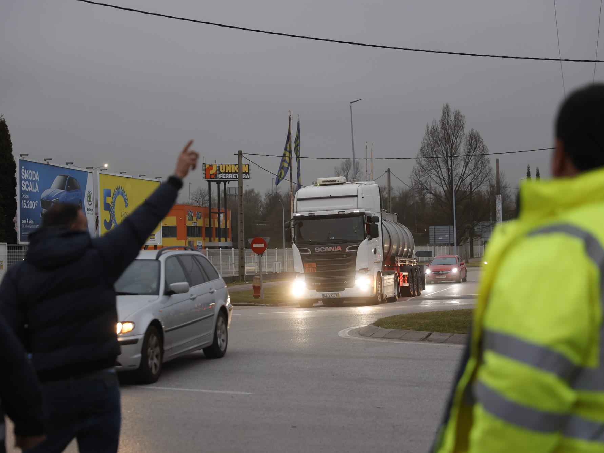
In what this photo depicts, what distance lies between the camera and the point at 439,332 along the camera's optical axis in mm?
13313

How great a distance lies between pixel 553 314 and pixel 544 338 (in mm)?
52

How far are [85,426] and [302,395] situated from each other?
4.78 metres

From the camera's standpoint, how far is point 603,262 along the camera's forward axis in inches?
62.2

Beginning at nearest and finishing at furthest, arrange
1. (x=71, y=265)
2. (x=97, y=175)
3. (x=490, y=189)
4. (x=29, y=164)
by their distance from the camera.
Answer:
(x=71, y=265) → (x=29, y=164) → (x=97, y=175) → (x=490, y=189)

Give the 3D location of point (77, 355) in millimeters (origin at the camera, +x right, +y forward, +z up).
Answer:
(-1070, 3591, -614)

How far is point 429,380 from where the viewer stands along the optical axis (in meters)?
8.98

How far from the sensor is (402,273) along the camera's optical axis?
2920 cm

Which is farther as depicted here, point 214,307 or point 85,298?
point 214,307

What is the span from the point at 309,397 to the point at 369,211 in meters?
16.1

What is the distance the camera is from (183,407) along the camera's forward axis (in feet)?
25.2

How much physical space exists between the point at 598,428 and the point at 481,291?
0.38 metres

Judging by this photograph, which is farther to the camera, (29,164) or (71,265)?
(29,164)

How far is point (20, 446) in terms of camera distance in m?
2.87

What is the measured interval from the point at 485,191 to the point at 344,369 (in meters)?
65.6

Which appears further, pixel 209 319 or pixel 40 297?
pixel 209 319

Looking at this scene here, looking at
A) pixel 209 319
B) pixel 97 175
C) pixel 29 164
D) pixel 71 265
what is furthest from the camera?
pixel 97 175

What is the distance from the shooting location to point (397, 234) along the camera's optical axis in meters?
28.0

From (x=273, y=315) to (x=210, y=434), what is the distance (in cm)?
1323

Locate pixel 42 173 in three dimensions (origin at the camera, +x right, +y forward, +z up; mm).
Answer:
(-12201, 35419, 2507)

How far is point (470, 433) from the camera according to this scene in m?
1.85

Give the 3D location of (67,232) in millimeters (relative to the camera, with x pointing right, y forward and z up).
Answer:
(-1135, 3642, -30)

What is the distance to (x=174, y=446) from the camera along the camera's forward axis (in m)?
6.12
